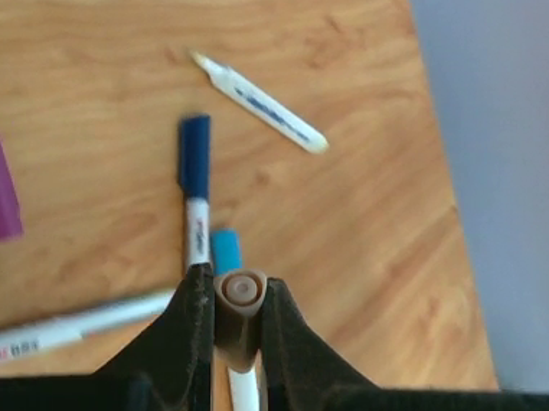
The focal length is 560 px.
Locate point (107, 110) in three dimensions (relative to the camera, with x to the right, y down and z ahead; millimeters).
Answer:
(-70, -40, 232)

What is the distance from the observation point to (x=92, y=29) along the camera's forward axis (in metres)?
0.230

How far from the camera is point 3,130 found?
19.5cm

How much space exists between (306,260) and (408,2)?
0.278m

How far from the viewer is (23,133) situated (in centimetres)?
20.1

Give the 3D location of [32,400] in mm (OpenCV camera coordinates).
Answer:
(-15, 12, 33)

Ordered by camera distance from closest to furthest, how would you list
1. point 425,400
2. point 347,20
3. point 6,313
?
point 425,400 < point 6,313 < point 347,20

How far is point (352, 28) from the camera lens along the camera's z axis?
0.408 meters

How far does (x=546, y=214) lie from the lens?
1.832 ft

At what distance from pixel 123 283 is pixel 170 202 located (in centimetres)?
4.5

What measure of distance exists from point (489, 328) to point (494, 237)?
0.369 feet

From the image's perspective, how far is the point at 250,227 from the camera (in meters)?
0.298

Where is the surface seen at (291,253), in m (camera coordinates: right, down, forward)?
(0.010, 0.027, 0.324)

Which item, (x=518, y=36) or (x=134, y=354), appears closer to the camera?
(x=134, y=354)

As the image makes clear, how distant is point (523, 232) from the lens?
57.6 centimetres

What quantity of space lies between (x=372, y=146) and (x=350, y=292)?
0.363 ft

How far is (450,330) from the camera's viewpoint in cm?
49.4

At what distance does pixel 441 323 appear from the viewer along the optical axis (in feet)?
1.579

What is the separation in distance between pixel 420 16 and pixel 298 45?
9.63 inches

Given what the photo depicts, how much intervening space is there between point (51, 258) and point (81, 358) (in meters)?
0.040

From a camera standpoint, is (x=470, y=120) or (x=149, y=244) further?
(x=470, y=120)

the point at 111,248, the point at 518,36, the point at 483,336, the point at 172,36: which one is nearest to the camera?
the point at 111,248

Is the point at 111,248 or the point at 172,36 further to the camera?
the point at 172,36
